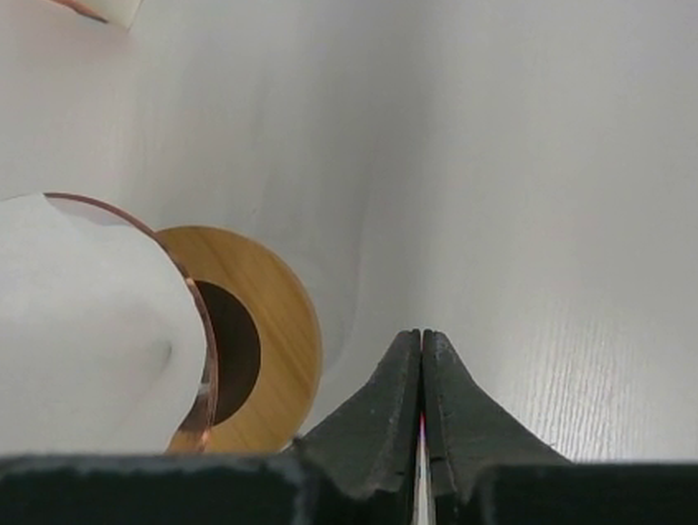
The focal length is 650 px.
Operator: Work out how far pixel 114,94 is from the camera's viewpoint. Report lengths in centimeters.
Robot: I'd say 48.9 cm.
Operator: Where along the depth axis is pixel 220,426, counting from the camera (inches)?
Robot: It's about 11.8 in away.
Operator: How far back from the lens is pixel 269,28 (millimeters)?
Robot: The camera is 468 mm from pixel 269,28.
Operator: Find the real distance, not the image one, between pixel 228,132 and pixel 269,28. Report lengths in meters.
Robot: The distance is about 0.080 m.
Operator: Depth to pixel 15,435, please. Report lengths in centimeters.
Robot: About 21.2 cm.
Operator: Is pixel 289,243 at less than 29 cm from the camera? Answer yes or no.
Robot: no
